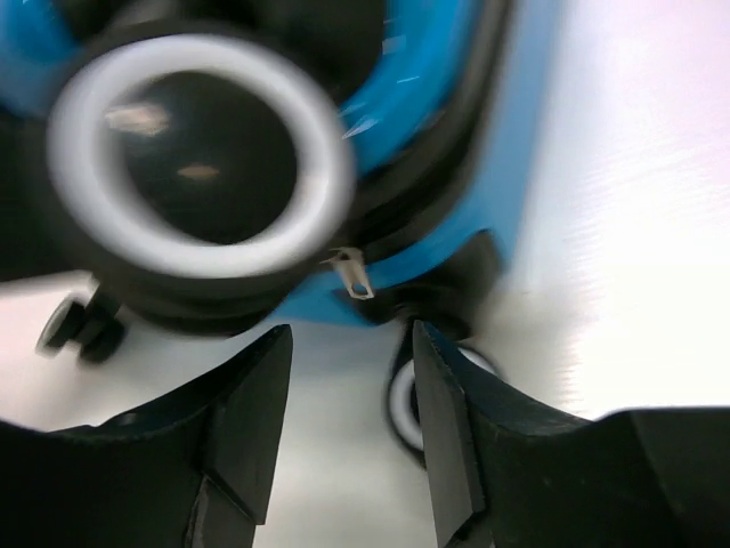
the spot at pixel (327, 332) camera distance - 29.9 cm
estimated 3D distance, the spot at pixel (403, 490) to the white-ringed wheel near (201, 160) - 19.3 cm
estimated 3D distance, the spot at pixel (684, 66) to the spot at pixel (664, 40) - 2.9 cm
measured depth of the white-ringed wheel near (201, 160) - 9.4 cm
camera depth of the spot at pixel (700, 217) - 21.8 cm
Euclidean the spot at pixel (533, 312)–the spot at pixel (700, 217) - 9.2 cm
